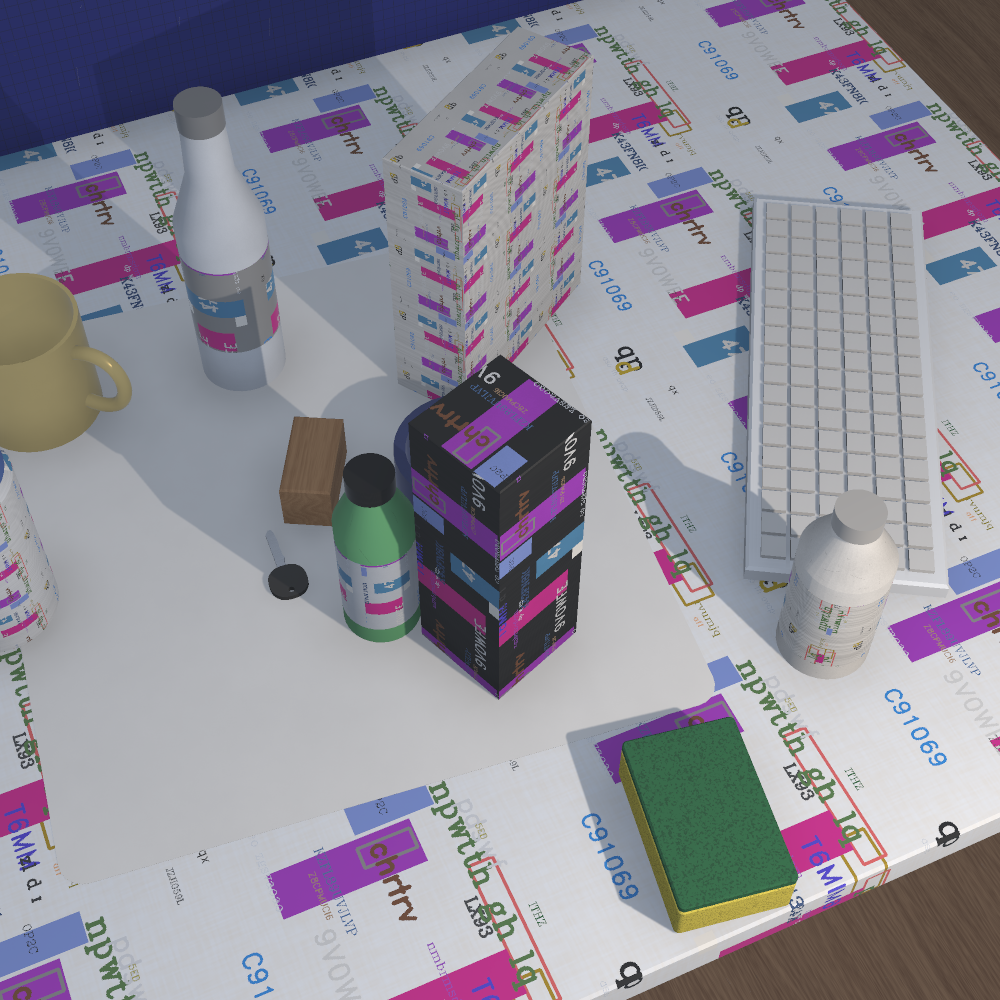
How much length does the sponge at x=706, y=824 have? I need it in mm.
111 mm
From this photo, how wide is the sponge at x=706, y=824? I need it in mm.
73 mm
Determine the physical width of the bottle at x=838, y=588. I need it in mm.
58 mm
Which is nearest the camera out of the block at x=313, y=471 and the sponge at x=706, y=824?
the sponge
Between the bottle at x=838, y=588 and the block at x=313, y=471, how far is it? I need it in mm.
348 mm
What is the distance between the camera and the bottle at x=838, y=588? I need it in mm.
915 mm
